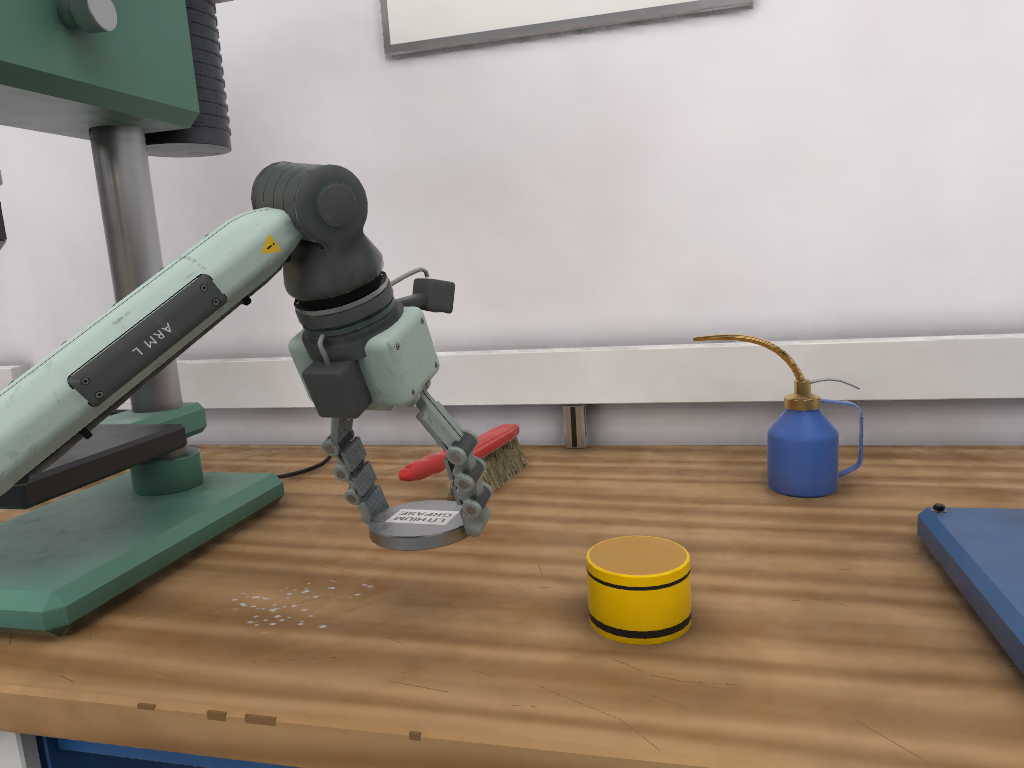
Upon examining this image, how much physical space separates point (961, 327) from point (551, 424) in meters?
0.581

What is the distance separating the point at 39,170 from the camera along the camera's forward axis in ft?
4.236

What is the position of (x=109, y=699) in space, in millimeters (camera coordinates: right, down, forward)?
(-287, 225, 525)

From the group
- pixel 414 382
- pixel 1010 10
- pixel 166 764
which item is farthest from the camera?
pixel 1010 10

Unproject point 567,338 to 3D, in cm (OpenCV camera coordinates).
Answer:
(8.4, -6.9, 111.8)

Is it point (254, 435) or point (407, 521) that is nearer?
point (407, 521)

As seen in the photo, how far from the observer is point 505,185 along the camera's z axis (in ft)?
3.606

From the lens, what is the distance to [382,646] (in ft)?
1.871

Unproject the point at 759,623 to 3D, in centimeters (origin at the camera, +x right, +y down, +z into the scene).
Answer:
(19.1, 18.5, 56.8)

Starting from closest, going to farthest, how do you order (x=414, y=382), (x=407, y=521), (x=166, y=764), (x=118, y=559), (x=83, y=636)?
1. (x=414, y=382)
2. (x=407, y=521)
3. (x=83, y=636)
4. (x=118, y=559)
5. (x=166, y=764)

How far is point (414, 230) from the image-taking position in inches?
45.11

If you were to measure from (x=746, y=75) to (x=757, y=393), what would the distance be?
431 millimetres

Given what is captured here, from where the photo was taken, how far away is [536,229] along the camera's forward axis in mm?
1100

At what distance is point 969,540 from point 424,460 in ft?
1.707

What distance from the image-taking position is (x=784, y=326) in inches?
40.95

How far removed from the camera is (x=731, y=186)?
1.024m

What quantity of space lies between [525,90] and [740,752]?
912 millimetres

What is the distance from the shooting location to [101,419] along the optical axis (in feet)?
1.303

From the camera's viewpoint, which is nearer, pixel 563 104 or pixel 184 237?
pixel 563 104

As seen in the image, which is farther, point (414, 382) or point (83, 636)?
point (83, 636)

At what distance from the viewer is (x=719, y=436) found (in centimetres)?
109.0

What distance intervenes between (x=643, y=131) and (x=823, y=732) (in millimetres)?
823

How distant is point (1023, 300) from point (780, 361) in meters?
0.315
